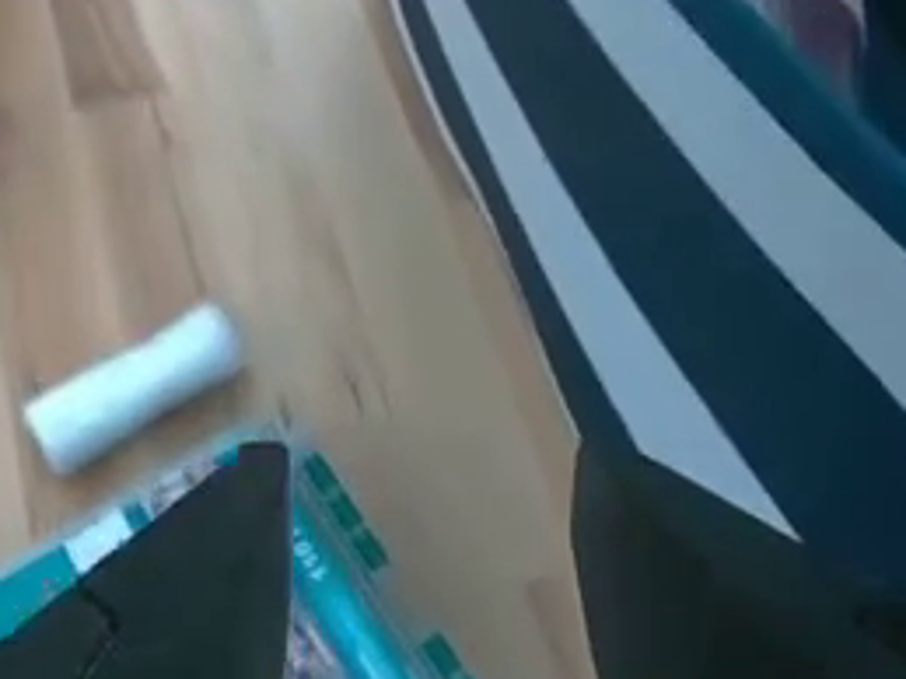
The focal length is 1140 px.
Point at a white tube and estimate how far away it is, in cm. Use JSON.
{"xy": [92, 411], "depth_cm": 37.8}
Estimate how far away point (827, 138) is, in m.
0.154
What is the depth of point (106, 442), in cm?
38.1
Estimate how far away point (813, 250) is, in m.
0.169
